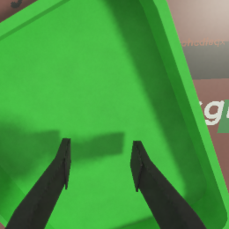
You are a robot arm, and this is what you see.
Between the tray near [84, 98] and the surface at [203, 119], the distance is 8.3 cm.
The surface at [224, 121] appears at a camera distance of 19.7 cm.
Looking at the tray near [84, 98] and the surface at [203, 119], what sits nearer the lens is the surface at [203, 119].
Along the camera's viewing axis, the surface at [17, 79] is 16.2 cm out.
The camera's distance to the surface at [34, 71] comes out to 16.1 cm.
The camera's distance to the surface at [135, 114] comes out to 18.3 cm.
